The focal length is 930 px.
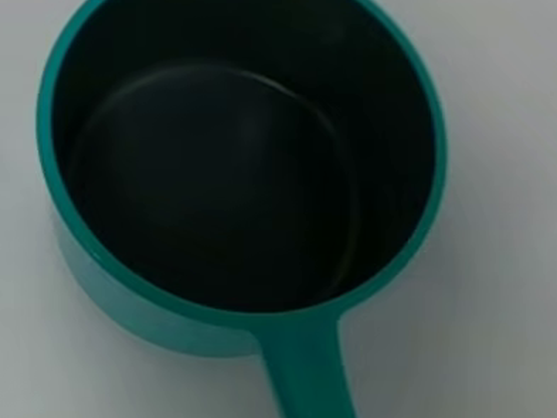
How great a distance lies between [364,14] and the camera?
0.294 meters

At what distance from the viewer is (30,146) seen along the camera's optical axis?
31.8cm

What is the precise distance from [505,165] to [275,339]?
160 millimetres

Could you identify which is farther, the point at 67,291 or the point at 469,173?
the point at 469,173

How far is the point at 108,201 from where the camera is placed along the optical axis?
0.315m

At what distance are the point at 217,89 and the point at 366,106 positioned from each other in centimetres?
5.8

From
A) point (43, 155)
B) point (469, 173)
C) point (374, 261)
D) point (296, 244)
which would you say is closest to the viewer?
point (43, 155)

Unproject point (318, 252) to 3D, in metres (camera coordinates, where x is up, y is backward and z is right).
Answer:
(-0.016, -0.326, 0.014)

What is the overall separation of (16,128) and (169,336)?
9.8cm

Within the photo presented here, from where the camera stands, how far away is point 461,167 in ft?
1.178

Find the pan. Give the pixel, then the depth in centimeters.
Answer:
(227,157), 33.1 centimeters

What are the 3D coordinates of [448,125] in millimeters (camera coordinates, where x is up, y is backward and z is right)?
(32, -365, 66)

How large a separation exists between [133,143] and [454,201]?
12.2 cm

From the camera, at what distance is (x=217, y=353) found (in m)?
0.290

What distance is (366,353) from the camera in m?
0.321

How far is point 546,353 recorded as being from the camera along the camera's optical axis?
0.339 metres

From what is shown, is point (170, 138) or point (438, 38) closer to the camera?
point (170, 138)

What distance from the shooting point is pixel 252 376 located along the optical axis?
0.308 m
